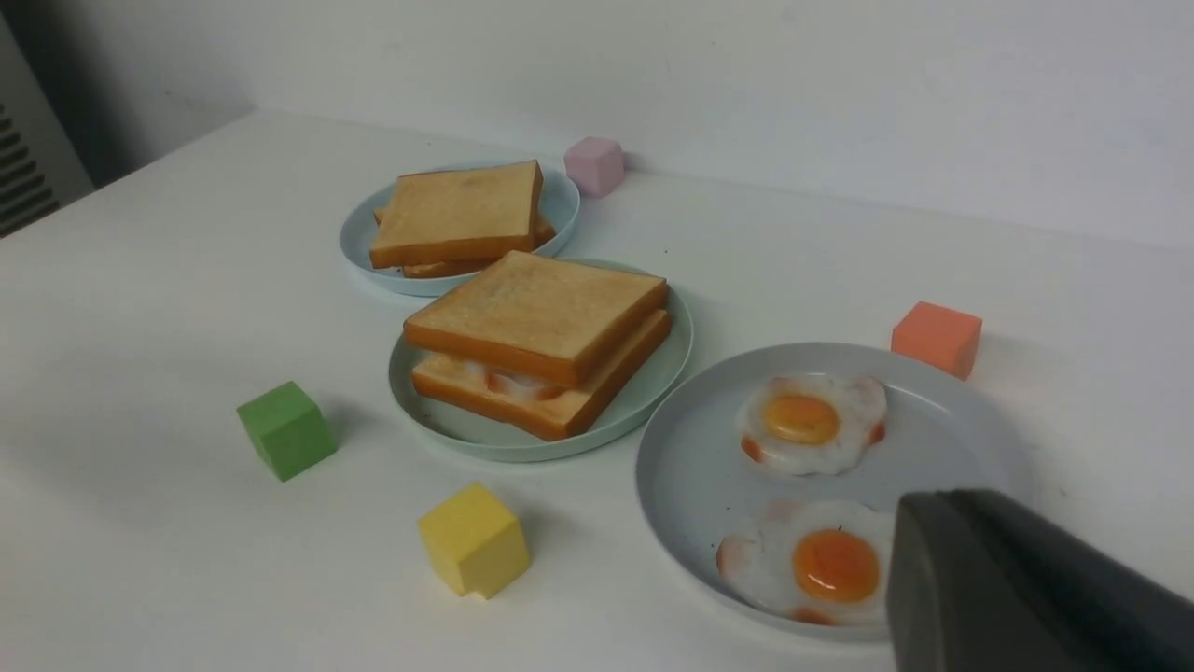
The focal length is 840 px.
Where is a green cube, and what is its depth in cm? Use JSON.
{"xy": [284, 421], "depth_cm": 46.4}
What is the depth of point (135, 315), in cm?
63.8
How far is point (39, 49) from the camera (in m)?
1.126
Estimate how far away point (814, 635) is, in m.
0.350
